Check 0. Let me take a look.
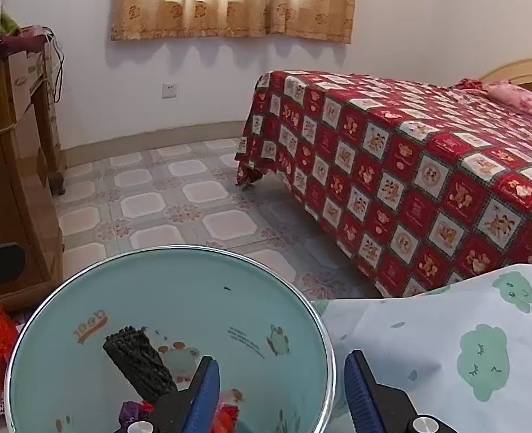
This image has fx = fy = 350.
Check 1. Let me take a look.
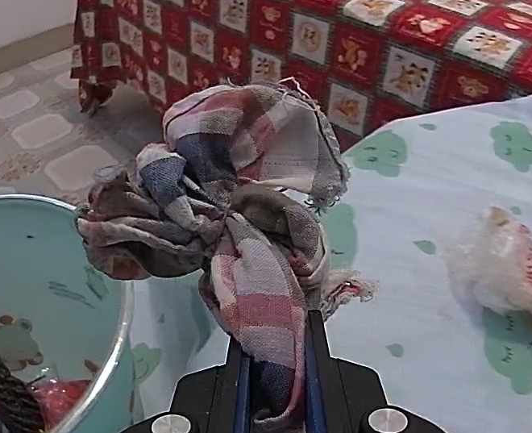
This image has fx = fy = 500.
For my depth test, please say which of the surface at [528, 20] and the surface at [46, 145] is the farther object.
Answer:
surface at [46, 145]
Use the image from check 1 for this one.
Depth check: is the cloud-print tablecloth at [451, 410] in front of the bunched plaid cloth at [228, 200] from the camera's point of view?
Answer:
no
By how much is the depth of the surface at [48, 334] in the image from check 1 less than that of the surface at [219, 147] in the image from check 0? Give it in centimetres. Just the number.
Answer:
173.1
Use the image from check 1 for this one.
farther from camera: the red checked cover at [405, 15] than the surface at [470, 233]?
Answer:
yes
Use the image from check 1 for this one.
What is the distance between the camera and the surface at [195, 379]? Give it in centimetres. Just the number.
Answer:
9.2
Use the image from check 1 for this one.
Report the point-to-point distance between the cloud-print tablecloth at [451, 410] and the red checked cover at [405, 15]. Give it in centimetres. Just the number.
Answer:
61.4
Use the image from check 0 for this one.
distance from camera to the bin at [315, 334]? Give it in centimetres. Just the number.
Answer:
22.5
